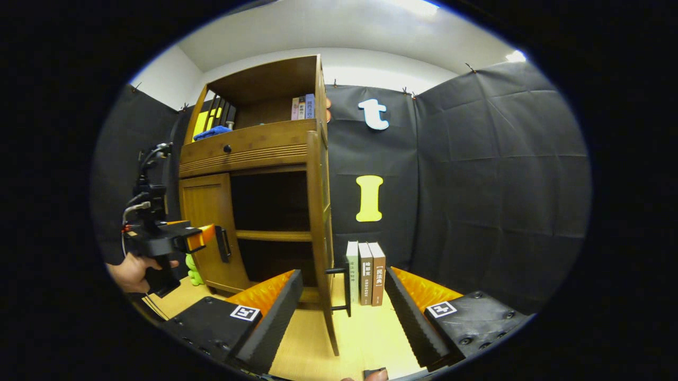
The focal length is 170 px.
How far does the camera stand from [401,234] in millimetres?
1059

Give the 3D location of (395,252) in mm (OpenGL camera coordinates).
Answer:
(386, -451, -1065)

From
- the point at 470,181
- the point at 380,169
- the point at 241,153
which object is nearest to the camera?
the point at 241,153

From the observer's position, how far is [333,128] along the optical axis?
3.195ft

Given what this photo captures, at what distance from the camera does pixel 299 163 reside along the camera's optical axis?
453 millimetres

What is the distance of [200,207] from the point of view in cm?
44.1

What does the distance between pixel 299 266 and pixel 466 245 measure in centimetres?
90.0

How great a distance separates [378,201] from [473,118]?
81.4cm

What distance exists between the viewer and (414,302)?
78 millimetres

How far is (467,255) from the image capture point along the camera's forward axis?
2.196ft

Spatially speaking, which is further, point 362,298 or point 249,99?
point 249,99

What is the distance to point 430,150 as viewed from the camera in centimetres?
94.9

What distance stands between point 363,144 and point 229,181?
31.27 inches

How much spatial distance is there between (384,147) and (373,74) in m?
0.750

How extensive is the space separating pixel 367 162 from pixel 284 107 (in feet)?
2.013

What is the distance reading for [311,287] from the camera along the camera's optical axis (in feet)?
1.915

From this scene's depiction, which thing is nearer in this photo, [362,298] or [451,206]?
[362,298]

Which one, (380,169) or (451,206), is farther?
(380,169)

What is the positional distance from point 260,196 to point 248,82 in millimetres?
688

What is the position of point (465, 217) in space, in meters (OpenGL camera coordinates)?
(0.671, -0.137, -0.718)

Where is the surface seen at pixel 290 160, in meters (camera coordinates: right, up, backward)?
(-0.137, 0.107, -0.444)

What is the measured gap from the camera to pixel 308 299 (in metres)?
0.501

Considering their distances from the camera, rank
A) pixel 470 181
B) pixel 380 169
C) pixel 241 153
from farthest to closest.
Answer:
pixel 380 169 > pixel 470 181 > pixel 241 153
